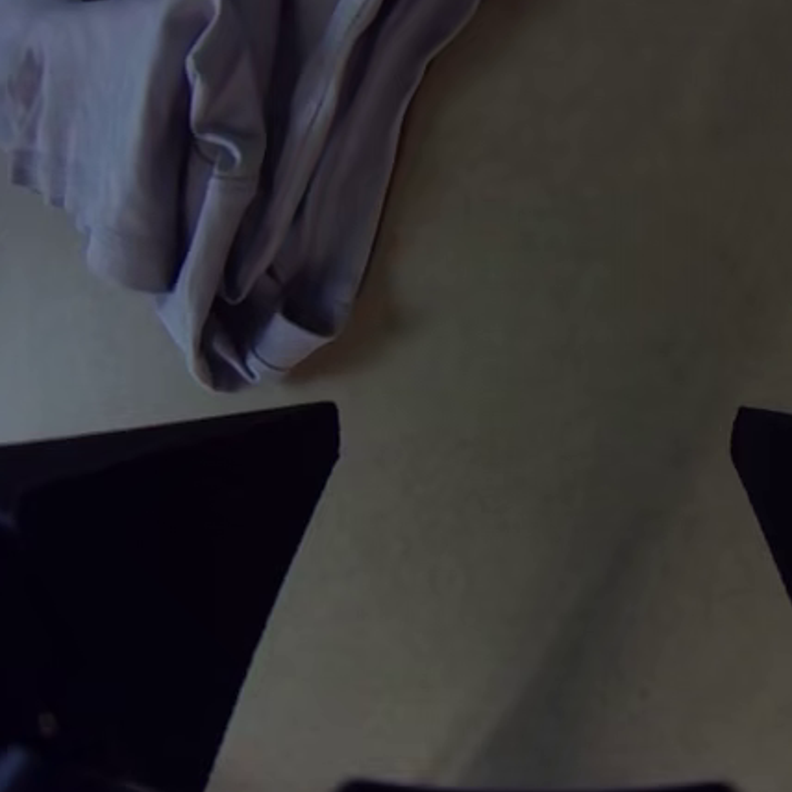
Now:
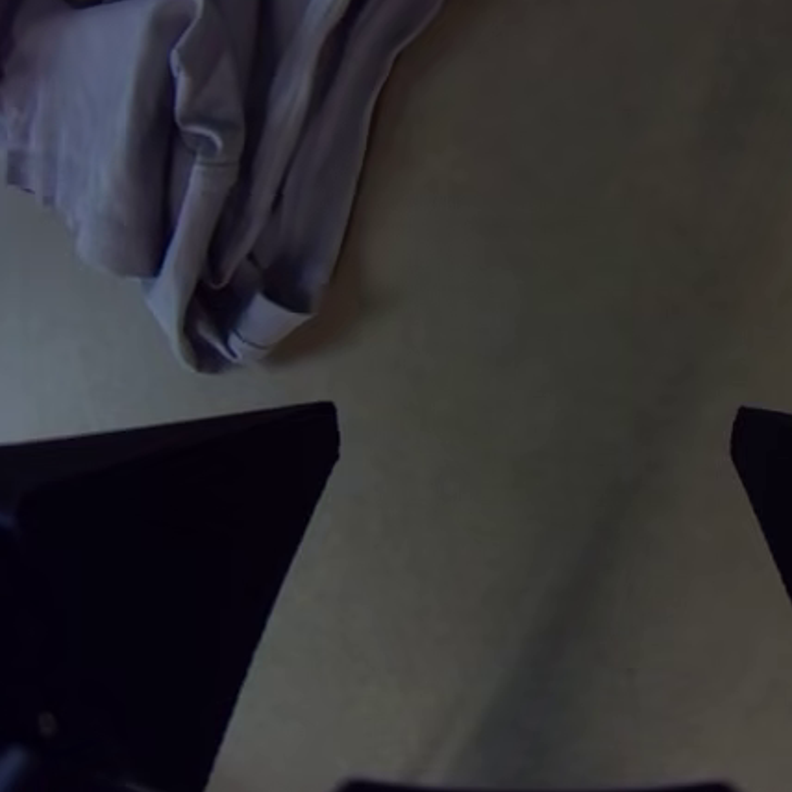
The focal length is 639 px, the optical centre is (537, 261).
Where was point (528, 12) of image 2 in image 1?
[567, 21]
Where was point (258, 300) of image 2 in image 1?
[277, 319]
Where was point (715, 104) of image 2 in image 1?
[759, 129]
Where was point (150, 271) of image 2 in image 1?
[164, 285]
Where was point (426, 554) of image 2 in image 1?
[447, 574]
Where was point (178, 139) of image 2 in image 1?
[194, 148]
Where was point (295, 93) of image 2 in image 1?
[319, 101]
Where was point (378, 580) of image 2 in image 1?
[397, 597]
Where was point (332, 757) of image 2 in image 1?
[343, 763]
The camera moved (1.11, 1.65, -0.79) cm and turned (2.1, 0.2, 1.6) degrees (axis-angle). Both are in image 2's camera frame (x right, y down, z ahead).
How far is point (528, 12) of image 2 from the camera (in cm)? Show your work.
In image 1: (567, 21)
Lens distortion: too large to triangulate
Depth ≈ 23.1 cm
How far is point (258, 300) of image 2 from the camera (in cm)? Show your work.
In image 1: (277, 319)
Lens distortion: too large to triangulate
Depth ≈ 22.3 cm
